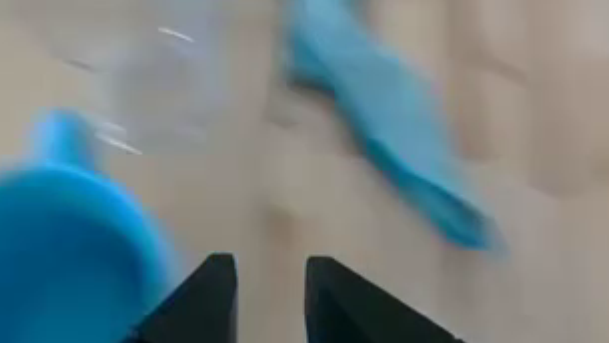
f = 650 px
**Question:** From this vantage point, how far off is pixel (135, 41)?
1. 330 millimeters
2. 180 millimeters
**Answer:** 1. 330 millimeters

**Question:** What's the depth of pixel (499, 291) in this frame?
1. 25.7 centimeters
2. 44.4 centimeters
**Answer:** 2. 44.4 centimeters

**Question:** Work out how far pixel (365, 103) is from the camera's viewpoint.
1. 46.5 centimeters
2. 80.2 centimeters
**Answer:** 1. 46.5 centimeters

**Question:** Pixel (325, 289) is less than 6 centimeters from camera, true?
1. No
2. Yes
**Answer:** 1. No

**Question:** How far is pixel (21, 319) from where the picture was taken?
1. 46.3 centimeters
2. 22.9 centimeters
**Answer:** 2. 22.9 centimeters

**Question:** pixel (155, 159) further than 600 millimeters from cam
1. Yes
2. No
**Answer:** 2. No

